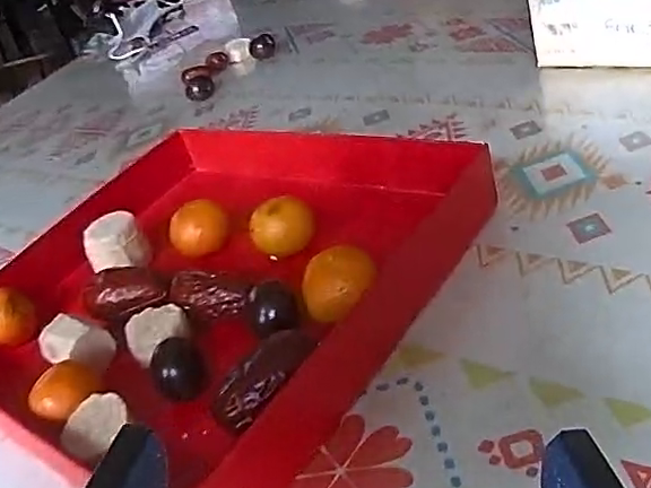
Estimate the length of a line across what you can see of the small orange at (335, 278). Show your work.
True size ≈ 3.6 cm
Endpoints: (308, 314), (359, 248)
Size in pixels = √((359 - 308)² + (314 - 248)²) = 83 px
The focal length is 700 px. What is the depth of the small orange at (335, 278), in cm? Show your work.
Distance from the camera = focal length · true size / size in pixels = 700 · 3.6 / 83 = 30.4 cm
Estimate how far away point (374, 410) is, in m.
0.267
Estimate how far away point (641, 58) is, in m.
0.439
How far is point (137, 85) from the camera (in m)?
0.724
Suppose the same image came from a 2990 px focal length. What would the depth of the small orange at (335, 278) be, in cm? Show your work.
Distance from the camera = focal length · true size / size in pixels = 2990 · 3.6 / 83 = 129.7 cm
